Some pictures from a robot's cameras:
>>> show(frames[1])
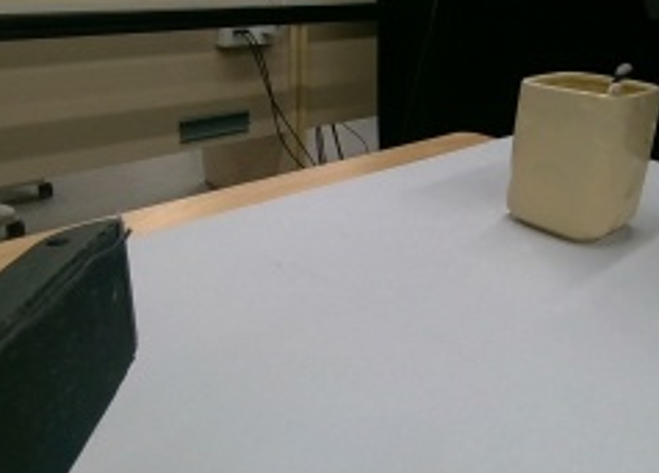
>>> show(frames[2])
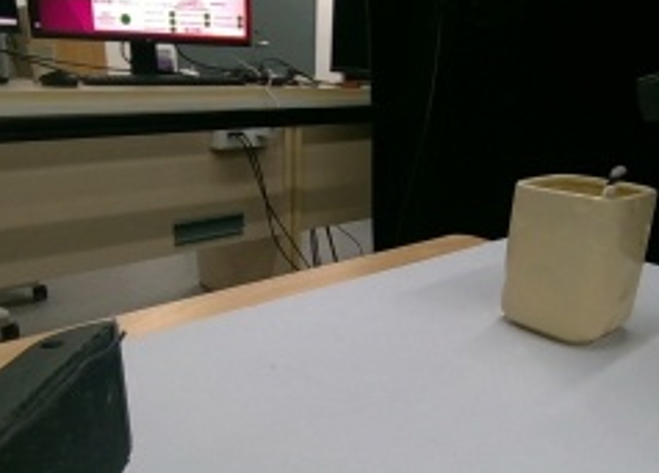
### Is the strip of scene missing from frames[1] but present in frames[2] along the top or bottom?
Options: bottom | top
top

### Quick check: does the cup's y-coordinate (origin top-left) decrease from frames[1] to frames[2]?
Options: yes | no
no

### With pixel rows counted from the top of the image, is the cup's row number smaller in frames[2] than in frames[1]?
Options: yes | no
no

